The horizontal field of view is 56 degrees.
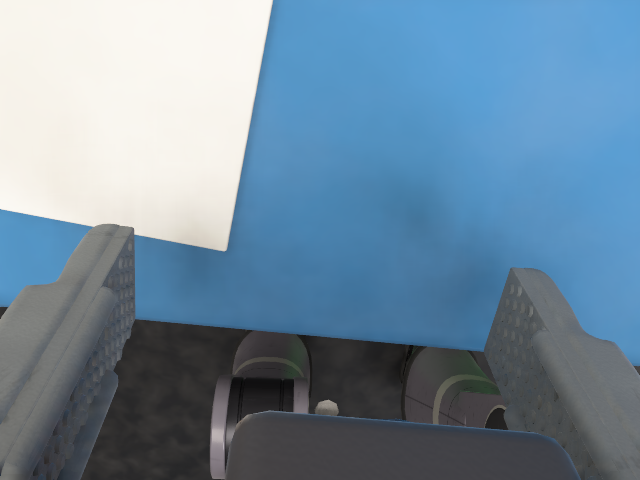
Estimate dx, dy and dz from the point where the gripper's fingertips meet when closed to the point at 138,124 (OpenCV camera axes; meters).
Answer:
(-0.050, -0.046, 0.008)

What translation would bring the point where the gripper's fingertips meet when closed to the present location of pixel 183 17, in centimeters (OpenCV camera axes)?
(-3.5, -7.0, -0.4)

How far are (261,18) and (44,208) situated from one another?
0.09m

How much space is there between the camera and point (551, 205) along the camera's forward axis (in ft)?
0.60

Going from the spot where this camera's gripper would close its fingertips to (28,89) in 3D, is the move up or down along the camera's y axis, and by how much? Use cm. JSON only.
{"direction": "up", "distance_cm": 5.4}

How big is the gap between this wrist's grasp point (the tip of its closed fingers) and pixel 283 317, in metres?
0.05

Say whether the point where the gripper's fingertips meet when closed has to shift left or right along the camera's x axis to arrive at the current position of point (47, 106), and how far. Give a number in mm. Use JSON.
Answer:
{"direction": "left", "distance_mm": 74}

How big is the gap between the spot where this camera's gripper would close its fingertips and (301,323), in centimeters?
4.8

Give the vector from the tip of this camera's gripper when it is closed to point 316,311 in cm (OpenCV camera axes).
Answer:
(-0.1, 1.0, 4.2)

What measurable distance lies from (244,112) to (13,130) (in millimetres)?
64

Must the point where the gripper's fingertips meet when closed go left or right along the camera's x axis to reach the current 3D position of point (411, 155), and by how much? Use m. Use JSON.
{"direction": "right", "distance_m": 0.026}

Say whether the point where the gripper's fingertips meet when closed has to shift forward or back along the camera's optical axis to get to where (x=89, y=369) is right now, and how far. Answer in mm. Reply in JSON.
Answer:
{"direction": "back", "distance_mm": 39}

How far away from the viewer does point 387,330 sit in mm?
205

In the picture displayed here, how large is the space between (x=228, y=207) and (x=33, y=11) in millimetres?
71

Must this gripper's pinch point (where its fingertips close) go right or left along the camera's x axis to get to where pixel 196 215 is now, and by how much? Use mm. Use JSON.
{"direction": "left", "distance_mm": 37}

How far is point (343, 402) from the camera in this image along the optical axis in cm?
117.6

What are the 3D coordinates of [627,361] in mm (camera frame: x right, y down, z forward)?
(63, 25, 123)

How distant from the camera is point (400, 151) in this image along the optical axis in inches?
6.84

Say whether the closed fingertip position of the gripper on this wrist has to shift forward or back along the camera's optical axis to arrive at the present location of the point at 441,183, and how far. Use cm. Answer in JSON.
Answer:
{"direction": "forward", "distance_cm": 2.1}

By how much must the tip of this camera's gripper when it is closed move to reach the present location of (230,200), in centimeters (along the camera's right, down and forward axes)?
(-2.6, -2.5, 2.0)
